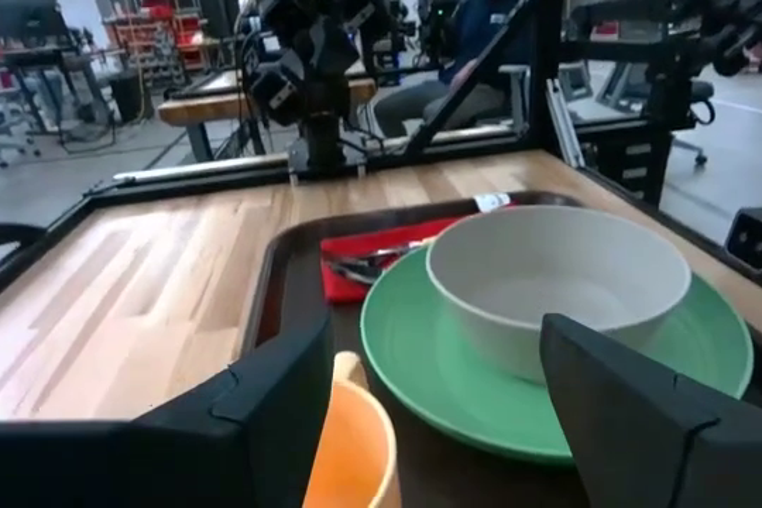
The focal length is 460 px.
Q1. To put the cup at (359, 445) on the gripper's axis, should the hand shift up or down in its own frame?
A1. down

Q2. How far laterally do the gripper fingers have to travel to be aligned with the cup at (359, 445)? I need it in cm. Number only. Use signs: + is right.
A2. -3.1

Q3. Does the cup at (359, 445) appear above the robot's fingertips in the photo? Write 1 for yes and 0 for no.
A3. 0

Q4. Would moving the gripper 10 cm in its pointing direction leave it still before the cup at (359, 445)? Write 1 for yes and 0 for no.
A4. 0

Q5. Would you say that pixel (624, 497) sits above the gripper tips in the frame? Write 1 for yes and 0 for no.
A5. 0

